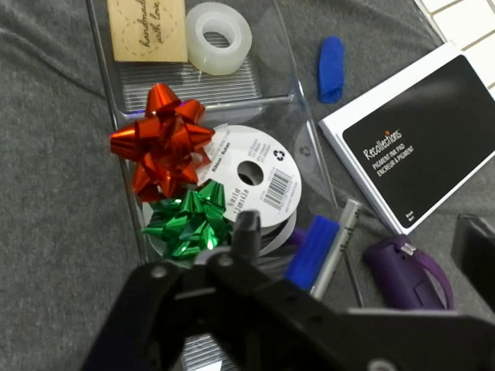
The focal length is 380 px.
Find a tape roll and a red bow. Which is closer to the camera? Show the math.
Tape roll: pixel (223, 61), depth: about 29.5 cm
Red bow: pixel (166, 141), depth: about 21.2 cm
Comparison: 21.2 < 29.5
Closer: red bow
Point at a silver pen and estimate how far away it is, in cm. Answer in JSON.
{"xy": [334, 249], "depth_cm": 22.9}
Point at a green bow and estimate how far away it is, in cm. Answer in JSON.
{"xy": [192, 222], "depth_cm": 21.9}
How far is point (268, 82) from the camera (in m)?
0.320
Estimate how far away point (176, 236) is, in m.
0.219
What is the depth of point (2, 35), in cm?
25.3
